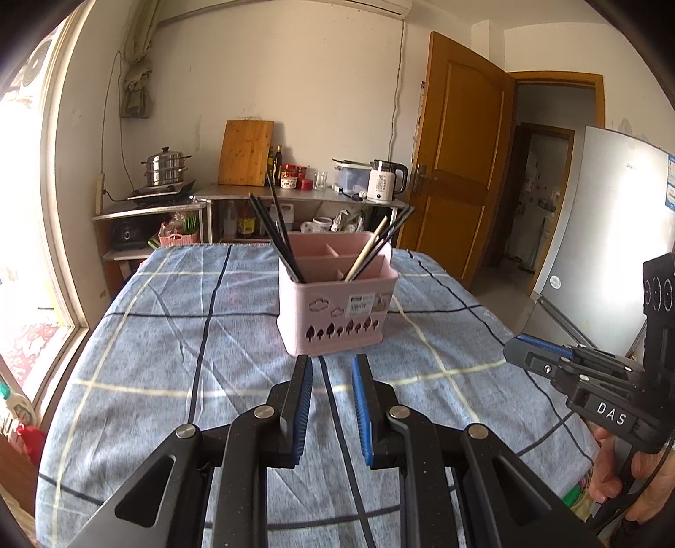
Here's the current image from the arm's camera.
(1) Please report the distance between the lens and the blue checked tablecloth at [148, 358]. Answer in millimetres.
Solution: 279 mm
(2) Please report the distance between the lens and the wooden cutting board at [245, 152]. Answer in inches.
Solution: 53.7 in
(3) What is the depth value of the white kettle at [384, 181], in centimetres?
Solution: 127.1 cm
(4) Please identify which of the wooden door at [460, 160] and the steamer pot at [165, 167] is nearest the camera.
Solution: the steamer pot
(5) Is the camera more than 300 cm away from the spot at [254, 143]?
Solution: no
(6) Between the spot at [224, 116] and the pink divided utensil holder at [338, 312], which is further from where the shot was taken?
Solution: the spot at [224, 116]
